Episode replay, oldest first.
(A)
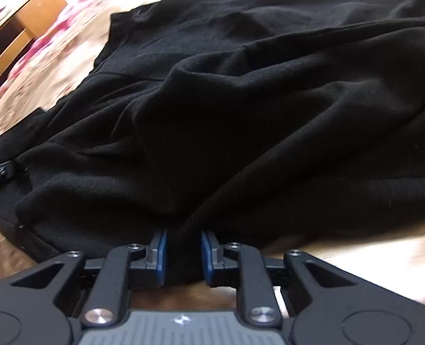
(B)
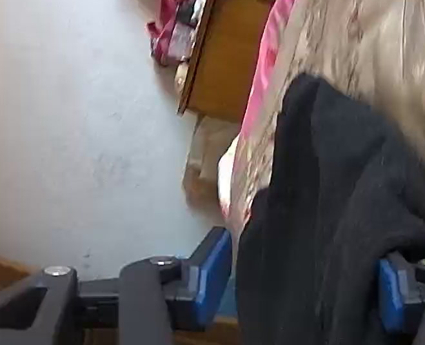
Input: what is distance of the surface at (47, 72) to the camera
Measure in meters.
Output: approximately 1.75 meters
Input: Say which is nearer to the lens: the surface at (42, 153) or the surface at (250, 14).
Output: the surface at (250, 14)
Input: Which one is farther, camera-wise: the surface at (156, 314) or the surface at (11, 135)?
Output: the surface at (11, 135)
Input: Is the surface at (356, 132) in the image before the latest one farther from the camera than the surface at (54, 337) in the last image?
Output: yes
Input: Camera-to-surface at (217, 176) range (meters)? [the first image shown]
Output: approximately 0.16 meters
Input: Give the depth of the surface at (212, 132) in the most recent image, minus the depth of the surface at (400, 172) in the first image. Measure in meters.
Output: 1.64 meters
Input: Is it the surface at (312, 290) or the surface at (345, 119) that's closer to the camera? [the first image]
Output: the surface at (312, 290)
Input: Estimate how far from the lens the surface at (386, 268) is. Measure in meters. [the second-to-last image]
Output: approximately 0.13 meters
